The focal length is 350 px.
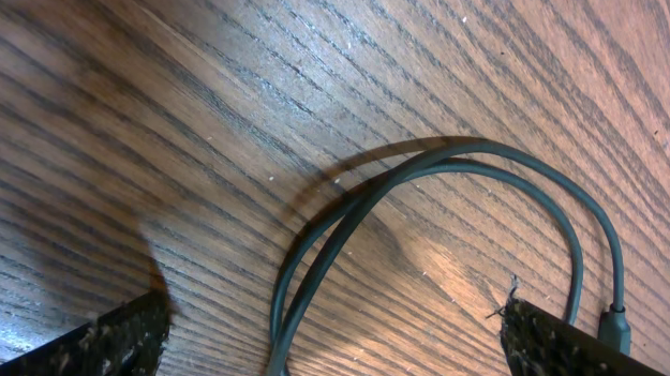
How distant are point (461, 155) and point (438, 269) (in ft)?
0.146

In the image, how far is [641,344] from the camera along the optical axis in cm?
23.2

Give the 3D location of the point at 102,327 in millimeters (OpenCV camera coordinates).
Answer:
(-48, 29, 71)

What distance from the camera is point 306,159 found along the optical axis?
96mm

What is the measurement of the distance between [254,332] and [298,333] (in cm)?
1.5

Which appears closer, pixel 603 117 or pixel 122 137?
pixel 122 137

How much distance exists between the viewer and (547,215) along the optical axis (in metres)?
0.145

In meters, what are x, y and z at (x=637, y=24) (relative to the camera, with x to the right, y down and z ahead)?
(0.109, -0.059, 0.125)

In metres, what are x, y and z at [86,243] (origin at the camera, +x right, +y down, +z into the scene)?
(-0.060, 0.013, 0.083)

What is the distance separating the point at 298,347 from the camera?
0.119 metres

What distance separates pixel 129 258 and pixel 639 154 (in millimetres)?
202

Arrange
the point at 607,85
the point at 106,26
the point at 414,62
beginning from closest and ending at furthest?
the point at 106,26, the point at 414,62, the point at 607,85

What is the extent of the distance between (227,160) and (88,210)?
0.110 feet

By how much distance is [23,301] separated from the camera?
8.2cm

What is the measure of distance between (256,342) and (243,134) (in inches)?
2.67

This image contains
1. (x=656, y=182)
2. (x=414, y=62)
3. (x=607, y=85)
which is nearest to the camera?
(x=414, y=62)

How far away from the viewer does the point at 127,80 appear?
0.245ft

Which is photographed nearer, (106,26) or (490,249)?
(106,26)

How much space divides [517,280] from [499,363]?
52 mm

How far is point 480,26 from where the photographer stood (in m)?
0.101

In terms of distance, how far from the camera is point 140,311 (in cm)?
8.3

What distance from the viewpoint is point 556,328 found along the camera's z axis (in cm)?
7.3

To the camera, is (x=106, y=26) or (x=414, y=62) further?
(x=414, y=62)
